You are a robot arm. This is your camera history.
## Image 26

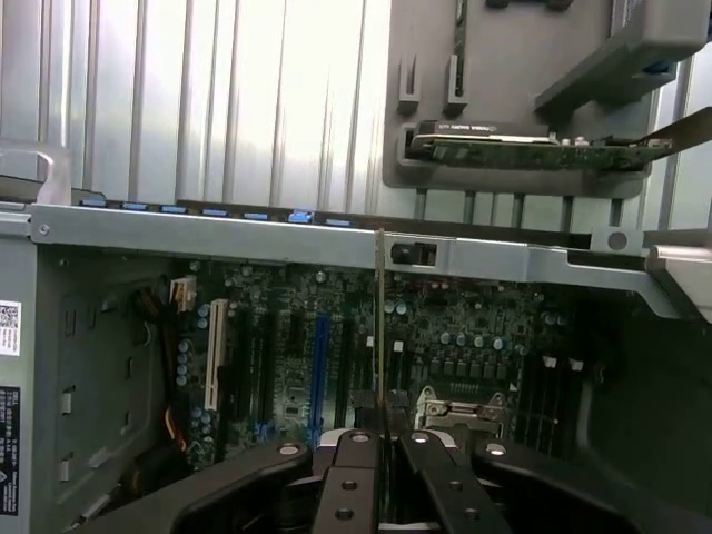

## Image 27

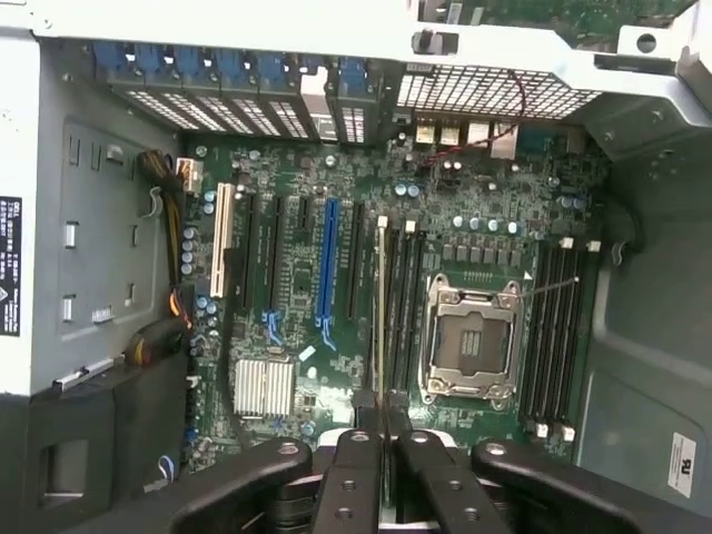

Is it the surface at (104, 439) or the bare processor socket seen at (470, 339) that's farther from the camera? The bare processor socket seen at (470, 339).
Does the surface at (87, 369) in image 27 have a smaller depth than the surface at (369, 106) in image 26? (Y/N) Y.
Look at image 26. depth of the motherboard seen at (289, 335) 35 cm.
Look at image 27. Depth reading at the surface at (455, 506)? 8 cm.
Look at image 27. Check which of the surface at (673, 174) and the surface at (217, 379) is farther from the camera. The surface at (217, 379).
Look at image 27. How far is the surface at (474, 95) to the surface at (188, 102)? 17 cm.
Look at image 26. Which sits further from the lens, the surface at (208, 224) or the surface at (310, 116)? The surface at (310, 116).
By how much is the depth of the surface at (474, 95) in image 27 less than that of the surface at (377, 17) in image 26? 8 cm.
